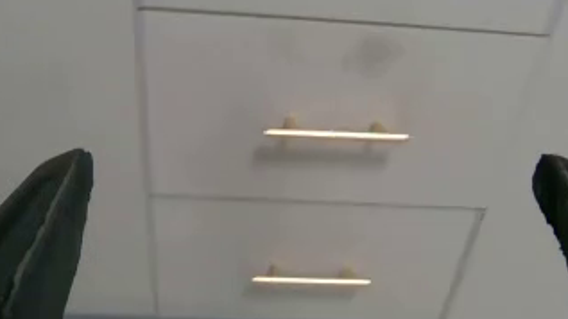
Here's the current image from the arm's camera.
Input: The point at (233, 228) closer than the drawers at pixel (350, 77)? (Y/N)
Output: N.
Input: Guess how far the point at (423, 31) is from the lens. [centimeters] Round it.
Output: Approximately 59 centimeters.
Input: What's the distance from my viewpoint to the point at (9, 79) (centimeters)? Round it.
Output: Approximately 59 centimeters.
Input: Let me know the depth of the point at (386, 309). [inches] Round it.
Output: Approximately 32 inches.
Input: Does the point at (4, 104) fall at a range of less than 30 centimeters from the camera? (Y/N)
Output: N.
